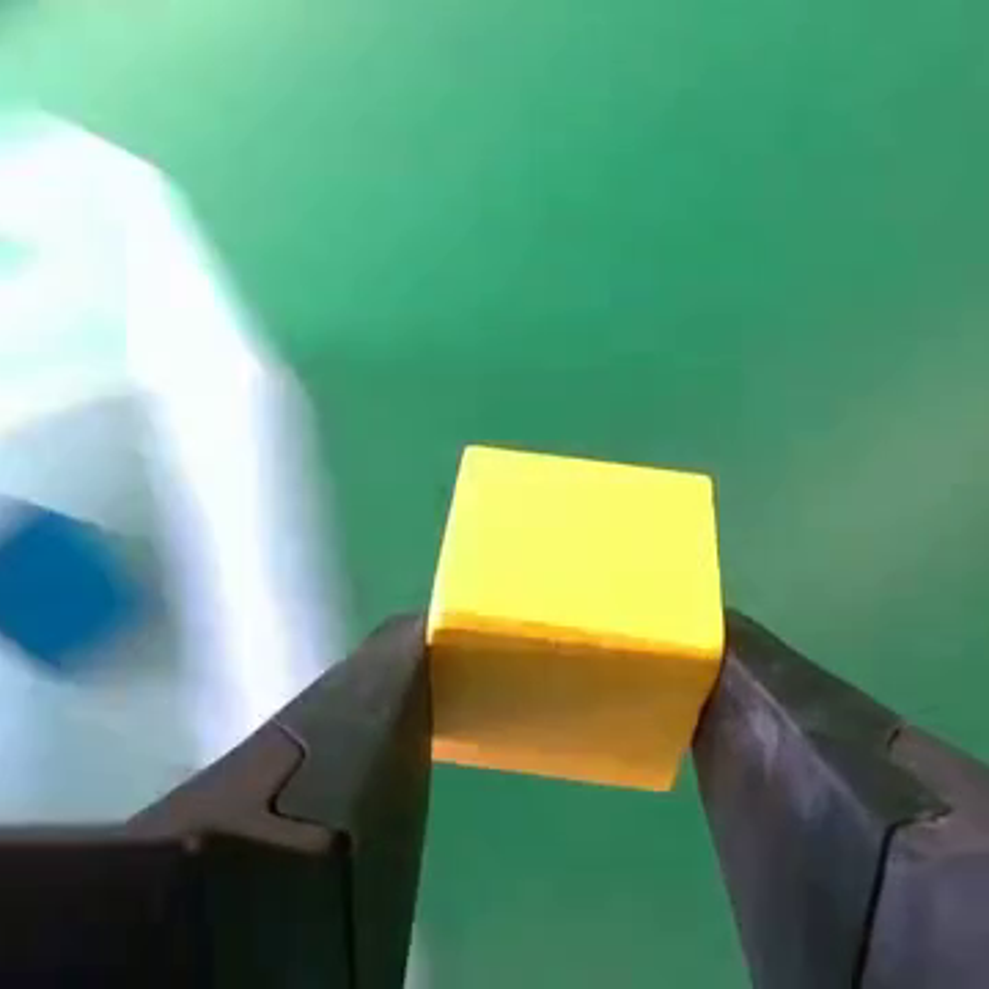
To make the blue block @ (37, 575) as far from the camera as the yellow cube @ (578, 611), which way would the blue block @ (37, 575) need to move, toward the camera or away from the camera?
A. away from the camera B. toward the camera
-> B. toward the camera
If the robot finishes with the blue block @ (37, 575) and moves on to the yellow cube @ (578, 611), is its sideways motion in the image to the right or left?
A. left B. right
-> B. right
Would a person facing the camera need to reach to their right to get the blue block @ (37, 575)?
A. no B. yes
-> B. yes
